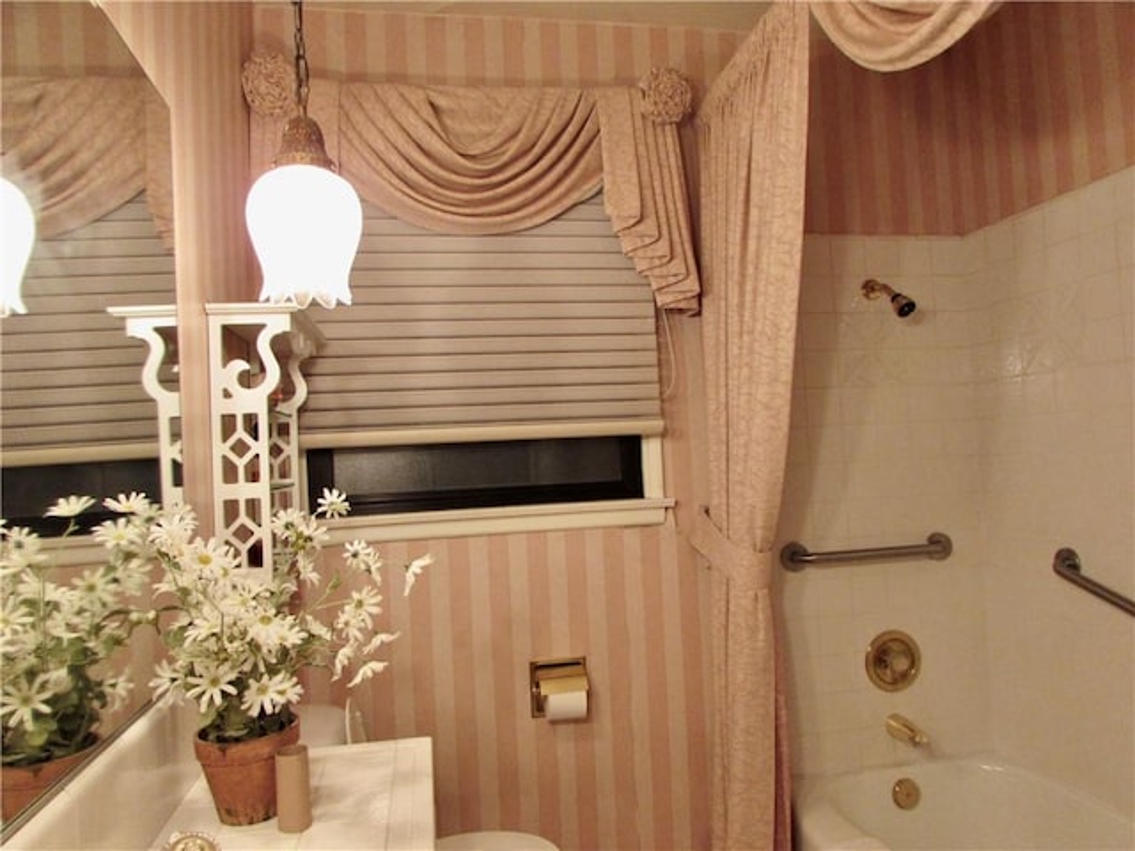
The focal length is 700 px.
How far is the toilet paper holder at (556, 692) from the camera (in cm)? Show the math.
Endpoints: (559, 659), (559, 721)
True span ≈ 16.7 cm
Apparent span = 721 - 659 = 62 px
Distance = focal length · true span / apparent span = 700 · 16.7 / 62 = 188.5 cm
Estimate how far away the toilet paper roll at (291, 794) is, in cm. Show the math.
Endpoints: (293, 744), (295, 834)
True span ≈ 12.8 cm
Apparent span = √((295 - 293)² + (834 - 744)²) = 90 px
Distance = focal length · true span / apparent span = 700 · 12.8 / 90 = 99.6 cm
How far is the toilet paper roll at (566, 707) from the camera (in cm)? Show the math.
Endpoints: (544, 706), (588, 706)
True span ≈ 11.3 cm
Apparent span = 588 - 544 = 44 px
Distance = focal length · true span / apparent span = 700 · 11.3 / 44 = 179.8 cm
